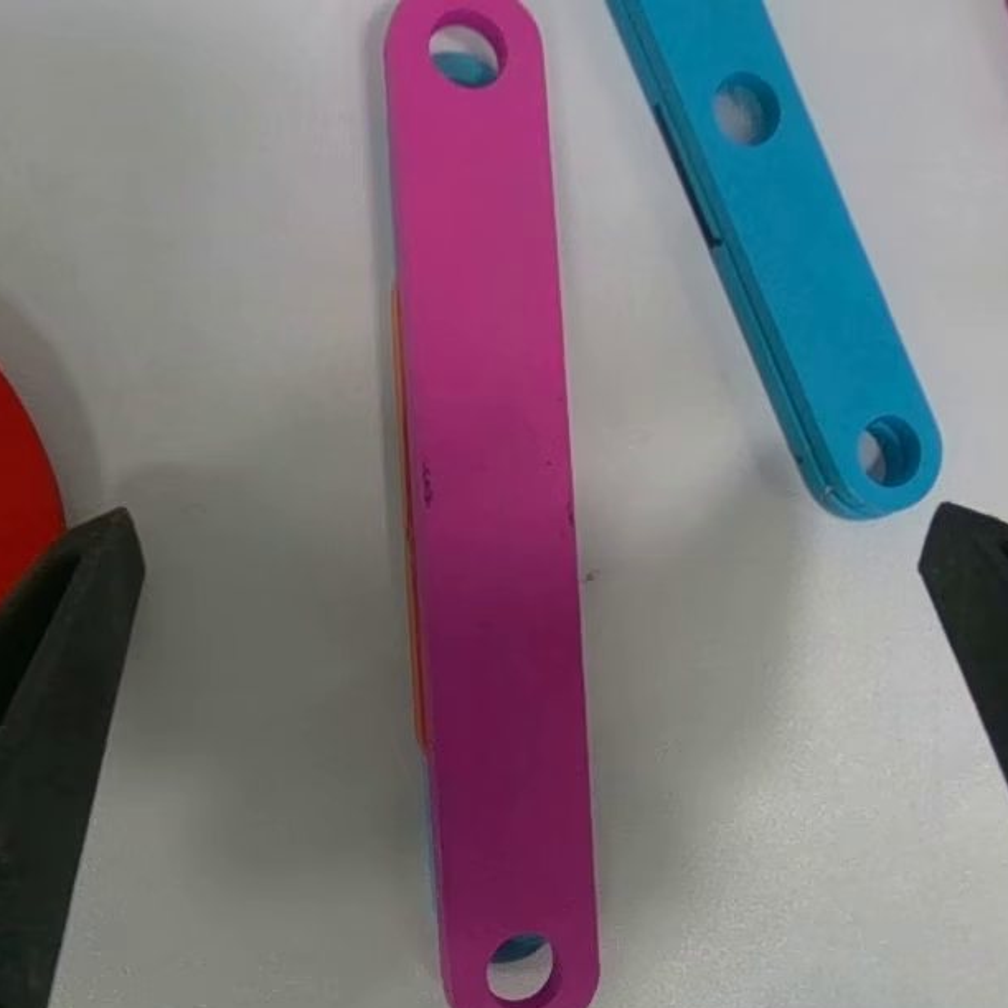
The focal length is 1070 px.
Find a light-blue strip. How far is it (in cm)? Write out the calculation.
Position in the image: (792, 263)
Endpoints: (719, 270), (850, 216)
Size in the image = sqrt((850 - 719)^2 + (270 - 216)^2) = 142 px
Physical size ≈ 1.9 cm
Depth = focal length * physical size / size in the image = 1070 * 1.9 / 142 = 14.3 cm
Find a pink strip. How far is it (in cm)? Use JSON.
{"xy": [497, 497], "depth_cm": 12.9}
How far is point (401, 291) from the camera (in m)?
0.128
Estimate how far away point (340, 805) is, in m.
0.134
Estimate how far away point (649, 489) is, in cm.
14.5
